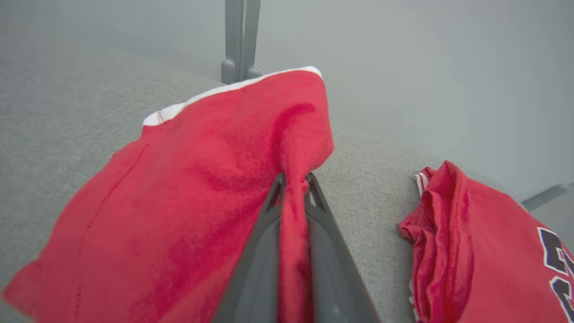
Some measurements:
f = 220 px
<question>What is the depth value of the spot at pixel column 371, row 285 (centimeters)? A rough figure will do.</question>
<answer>19 centimeters</answer>
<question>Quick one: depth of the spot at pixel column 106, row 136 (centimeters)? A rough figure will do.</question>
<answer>21 centimeters</answer>
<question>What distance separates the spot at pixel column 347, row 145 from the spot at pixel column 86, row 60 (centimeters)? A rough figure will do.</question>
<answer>37 centimeters</answer>
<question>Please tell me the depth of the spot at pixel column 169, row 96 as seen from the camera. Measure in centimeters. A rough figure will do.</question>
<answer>28 centimeters</answer>
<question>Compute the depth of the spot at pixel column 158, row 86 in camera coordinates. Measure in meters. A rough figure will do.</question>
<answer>0.28 meters</answer>
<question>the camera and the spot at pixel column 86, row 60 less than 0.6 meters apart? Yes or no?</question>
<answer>Yes</answer>
